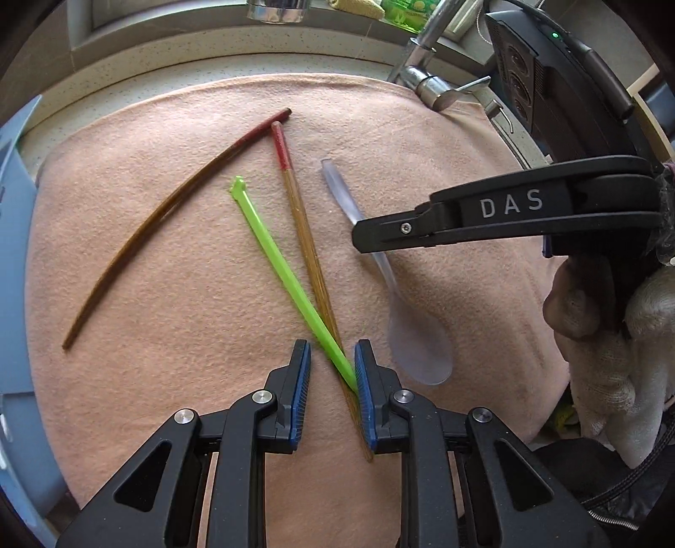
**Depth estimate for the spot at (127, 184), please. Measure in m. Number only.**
0.116

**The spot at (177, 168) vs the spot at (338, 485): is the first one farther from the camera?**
yes

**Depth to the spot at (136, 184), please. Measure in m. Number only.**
0.118

